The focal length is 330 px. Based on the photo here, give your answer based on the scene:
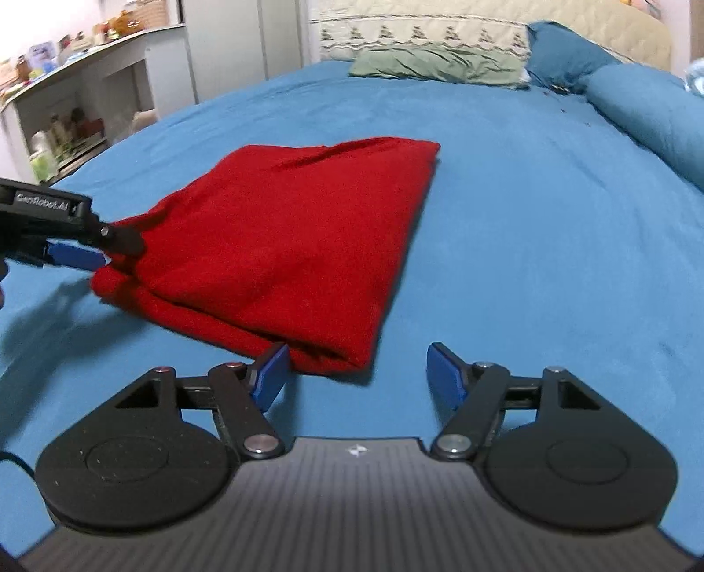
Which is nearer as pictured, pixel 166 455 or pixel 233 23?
pixel 166 455

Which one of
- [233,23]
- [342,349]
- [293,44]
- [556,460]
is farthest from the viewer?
[293,44]

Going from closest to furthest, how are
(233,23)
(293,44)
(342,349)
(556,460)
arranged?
(556,460) < (342,349) < (233,23) < (293,44)

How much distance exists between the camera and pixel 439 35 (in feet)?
3.719

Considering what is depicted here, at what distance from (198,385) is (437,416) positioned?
0.355ft

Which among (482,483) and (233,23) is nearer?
(482,483)

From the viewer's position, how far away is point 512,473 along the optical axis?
4.8cm

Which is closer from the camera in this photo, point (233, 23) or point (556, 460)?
point (556, 460)

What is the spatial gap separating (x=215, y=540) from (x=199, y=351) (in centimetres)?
16.1

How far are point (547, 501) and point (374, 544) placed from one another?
0.097 ft

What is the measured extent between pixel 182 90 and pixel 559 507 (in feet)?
4.113

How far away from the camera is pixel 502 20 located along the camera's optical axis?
100.8cm

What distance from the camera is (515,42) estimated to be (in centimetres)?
104.8

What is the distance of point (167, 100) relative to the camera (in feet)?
2.695

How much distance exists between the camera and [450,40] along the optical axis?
1134 millimetres

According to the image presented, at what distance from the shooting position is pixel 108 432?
2.01 inches

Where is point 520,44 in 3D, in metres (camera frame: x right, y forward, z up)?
(0.733, 1.044, 1.073)

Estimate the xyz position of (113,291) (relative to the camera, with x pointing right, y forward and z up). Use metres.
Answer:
(-0.190, 0.206, -0.006)

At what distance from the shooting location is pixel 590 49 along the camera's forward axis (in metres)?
0.830

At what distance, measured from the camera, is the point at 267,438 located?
0.061 meters

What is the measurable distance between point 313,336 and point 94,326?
18.6 centimetres

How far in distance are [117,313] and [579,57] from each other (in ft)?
5.288

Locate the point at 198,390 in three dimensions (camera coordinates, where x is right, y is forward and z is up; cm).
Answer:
(-4.6, 8.4, -3.1)
